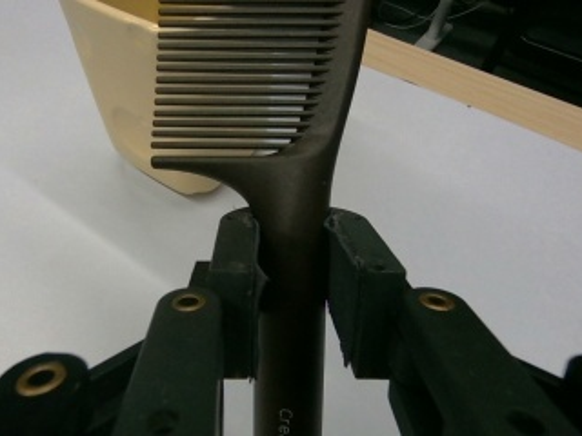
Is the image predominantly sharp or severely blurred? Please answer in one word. Sharp
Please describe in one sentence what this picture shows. A black two-fingered gripper holds a dark comb upright by its handle above a white surface, with a cream-coloured container behind it.
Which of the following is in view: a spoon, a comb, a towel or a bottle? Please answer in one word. Comb
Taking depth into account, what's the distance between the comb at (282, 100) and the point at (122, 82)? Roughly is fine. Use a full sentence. The distance of the comb at (282, 100) from the point at (122, 82) is about 129 mm.
